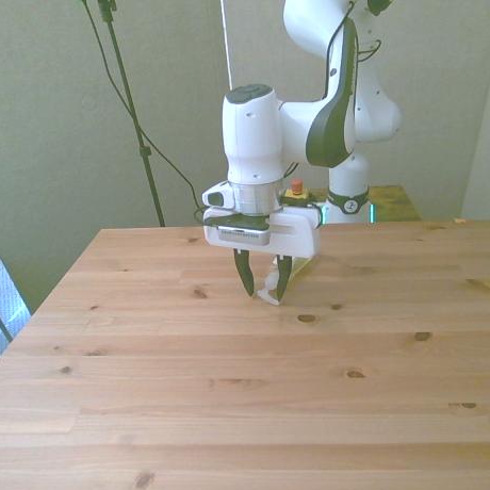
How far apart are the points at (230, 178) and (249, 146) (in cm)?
6.4
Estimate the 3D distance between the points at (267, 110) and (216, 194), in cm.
15.6
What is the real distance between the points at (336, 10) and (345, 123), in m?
0.205
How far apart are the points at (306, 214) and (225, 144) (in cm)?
16.0
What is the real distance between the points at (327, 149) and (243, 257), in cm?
23.4
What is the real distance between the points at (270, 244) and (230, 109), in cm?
21.8
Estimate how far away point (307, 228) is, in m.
0.646
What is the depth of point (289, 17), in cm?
70.8
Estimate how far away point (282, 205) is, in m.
0.659
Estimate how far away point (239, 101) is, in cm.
57.6
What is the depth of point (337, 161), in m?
0.652
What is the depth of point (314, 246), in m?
0.668
